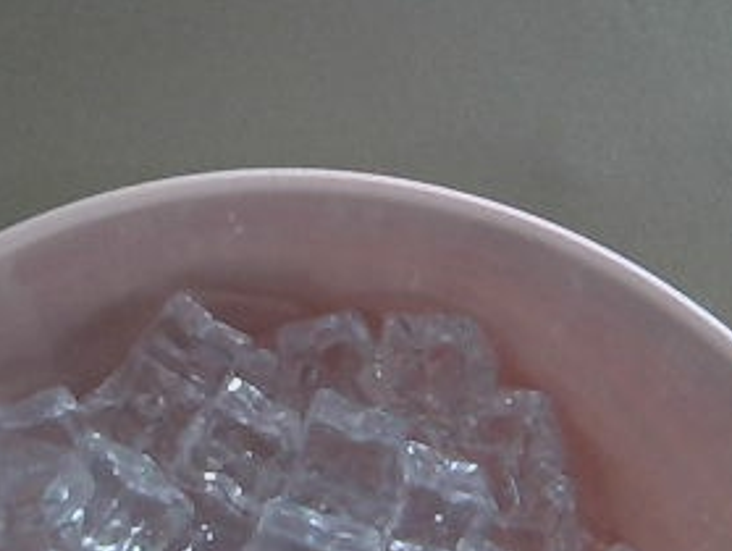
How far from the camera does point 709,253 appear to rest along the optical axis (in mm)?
294

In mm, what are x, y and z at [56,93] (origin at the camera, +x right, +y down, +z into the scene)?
(-73, -43, 278)

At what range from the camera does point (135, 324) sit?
0.23m

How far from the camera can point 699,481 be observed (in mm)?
227

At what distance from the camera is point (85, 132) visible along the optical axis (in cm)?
27.9

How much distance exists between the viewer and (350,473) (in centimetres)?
23.9

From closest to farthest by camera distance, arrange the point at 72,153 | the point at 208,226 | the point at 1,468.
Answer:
the point at 208,226, the point at 1,468, the point at 72,153

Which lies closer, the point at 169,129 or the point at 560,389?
the point at 560,389

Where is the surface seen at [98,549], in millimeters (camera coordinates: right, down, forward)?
(-51, 52, 232)

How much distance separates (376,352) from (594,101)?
90 mm

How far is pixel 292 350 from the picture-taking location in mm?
242

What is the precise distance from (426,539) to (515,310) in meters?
0.05

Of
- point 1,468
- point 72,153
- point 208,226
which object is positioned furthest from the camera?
point 72,153

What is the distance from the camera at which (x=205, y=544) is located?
23.4 centimetres

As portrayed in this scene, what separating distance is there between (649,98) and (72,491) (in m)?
0.16

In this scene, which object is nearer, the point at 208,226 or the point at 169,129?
the point at 208,226

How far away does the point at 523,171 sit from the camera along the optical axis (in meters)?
0.29

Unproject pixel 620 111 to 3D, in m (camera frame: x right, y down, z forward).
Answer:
(0.059, -0.039, 0.292)

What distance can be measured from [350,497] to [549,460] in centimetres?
4.1

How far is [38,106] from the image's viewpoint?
278 millimetres

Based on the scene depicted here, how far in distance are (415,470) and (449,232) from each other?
0.208 ft

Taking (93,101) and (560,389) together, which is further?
(93,101)

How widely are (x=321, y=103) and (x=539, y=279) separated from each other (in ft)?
0.33
